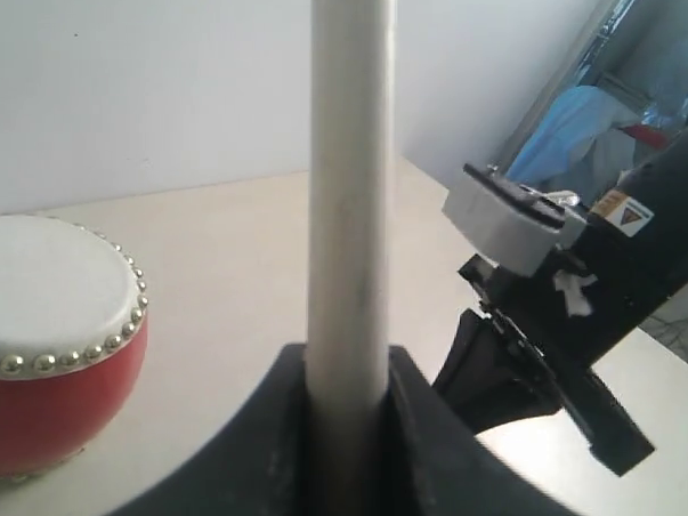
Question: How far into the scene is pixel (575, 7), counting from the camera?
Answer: 104.0 cm

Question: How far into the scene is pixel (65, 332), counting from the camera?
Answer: 28.3 cm

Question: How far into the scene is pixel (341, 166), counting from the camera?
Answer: 8.4 cm

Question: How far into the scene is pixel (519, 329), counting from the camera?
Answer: 28.1 cm

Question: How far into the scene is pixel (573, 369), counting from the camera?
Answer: 26.8 cm

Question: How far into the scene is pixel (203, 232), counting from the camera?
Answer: 57.9 cm

